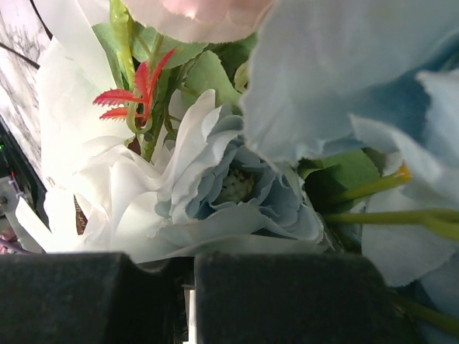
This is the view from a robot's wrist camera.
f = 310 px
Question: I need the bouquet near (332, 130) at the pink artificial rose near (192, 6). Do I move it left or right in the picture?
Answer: left

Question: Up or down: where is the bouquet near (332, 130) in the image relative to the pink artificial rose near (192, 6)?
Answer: down

